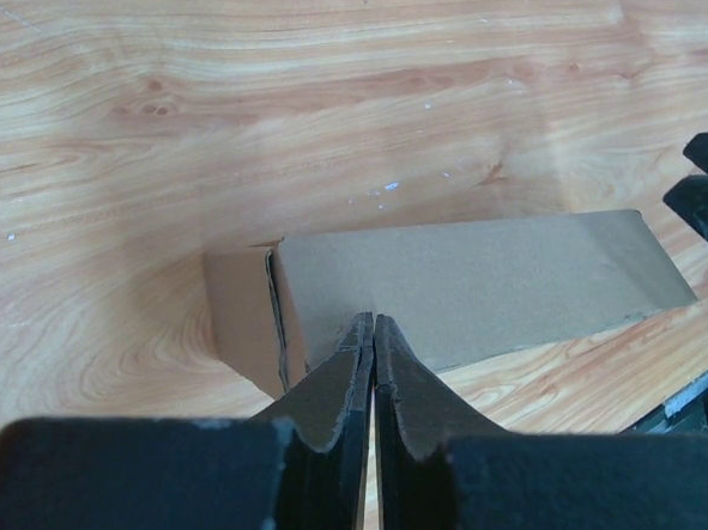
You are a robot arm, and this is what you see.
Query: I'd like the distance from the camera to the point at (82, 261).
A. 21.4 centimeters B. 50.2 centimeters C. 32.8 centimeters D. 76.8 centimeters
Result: A
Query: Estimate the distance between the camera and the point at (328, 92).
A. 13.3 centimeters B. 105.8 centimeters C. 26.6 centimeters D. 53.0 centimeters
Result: C
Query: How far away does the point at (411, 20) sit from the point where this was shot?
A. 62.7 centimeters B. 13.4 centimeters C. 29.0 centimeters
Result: C
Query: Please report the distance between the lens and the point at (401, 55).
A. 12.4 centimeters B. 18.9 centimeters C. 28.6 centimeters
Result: C
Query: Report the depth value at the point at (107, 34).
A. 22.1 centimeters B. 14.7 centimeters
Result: A
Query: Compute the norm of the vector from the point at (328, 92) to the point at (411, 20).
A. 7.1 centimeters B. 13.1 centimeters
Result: A
